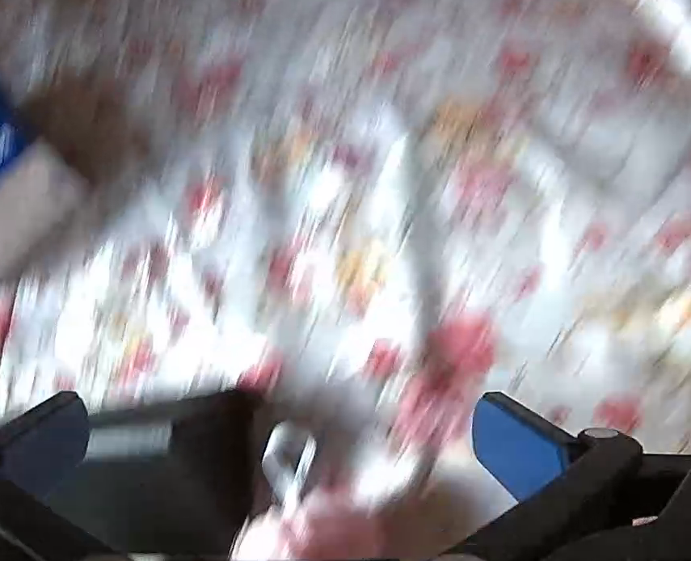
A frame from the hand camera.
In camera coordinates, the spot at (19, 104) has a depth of 15.8 inches.
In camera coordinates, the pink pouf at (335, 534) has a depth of 6.5 inches.
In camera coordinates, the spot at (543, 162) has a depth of 10.0 inches.
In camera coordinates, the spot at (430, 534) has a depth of 7.4 inches.
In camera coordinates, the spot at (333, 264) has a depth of 10.2 inches.
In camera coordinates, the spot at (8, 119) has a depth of 11.6 inches.
